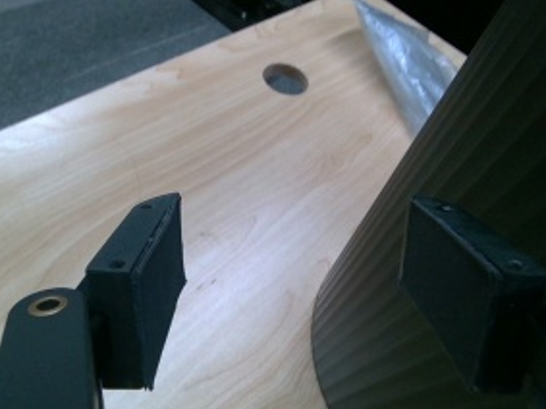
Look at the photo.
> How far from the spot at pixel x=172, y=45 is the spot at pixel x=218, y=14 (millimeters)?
The distance is about 254 mm.
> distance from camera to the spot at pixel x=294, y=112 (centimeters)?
41.5 cm or so.
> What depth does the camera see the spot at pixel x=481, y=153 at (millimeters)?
I'd estimate 127 mm.
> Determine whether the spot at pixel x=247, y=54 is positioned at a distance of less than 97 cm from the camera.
yes
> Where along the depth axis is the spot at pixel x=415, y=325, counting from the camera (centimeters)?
That's 16.9 cm.
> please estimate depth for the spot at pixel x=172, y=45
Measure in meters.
1.434 m, roughly.
